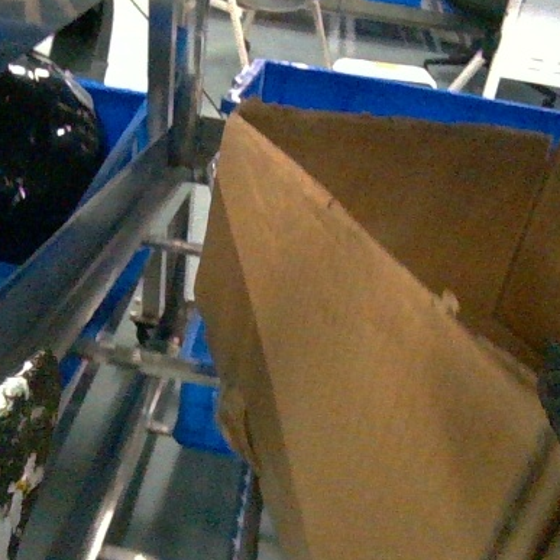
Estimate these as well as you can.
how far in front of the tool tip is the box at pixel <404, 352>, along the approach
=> 8.3 centimeters.
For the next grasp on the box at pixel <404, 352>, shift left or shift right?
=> Right.
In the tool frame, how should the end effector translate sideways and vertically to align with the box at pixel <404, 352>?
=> Right: 4.4 centimeters, then down: 7.3 centimeters.
